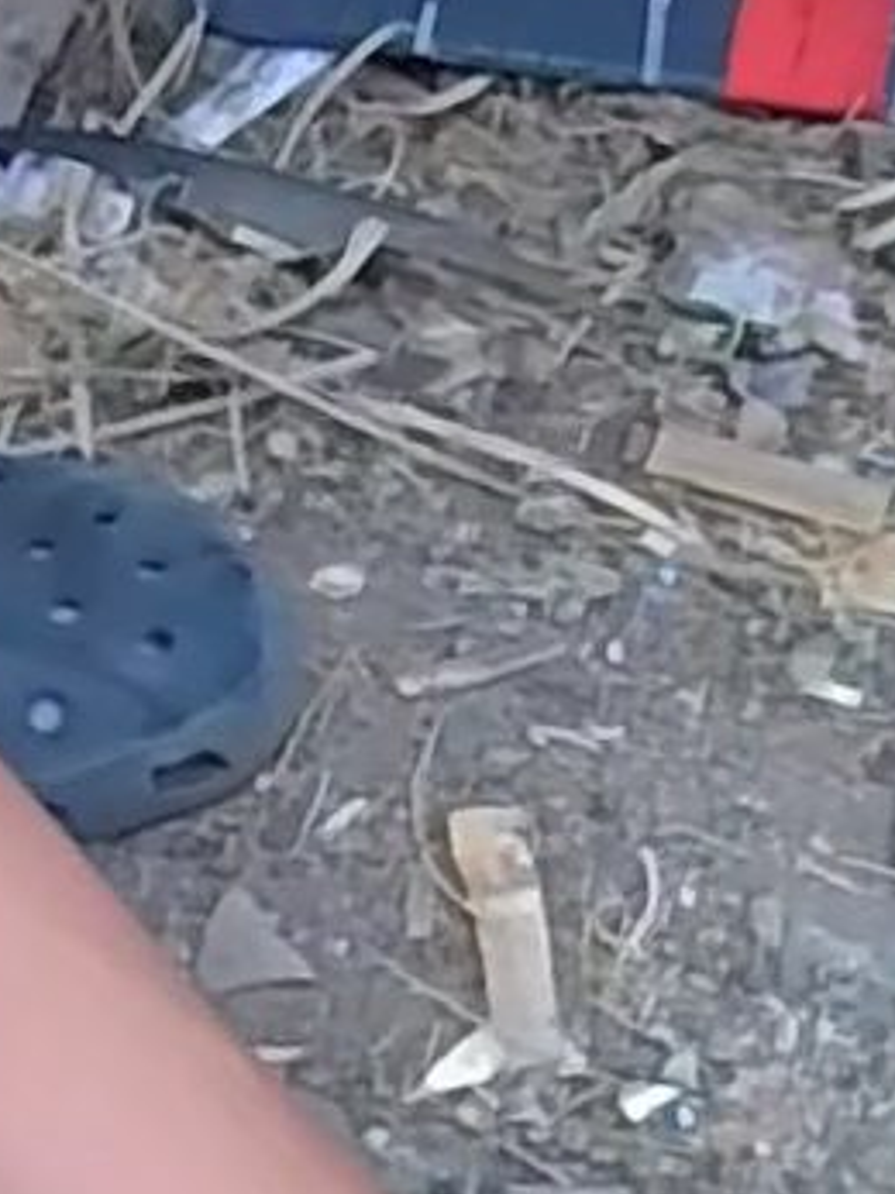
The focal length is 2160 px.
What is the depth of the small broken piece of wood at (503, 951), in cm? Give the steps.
Edge pixels: (483, 805), (533, 1069)
Physical size: about 6.6 cm
Size in the image = sqrt((533 - 483)^2 + (1069 - 805)^2) = 269 px
Depth = focal length * physical size / size in the image = 2160 * 6.6 / 269 = 53.0 cm
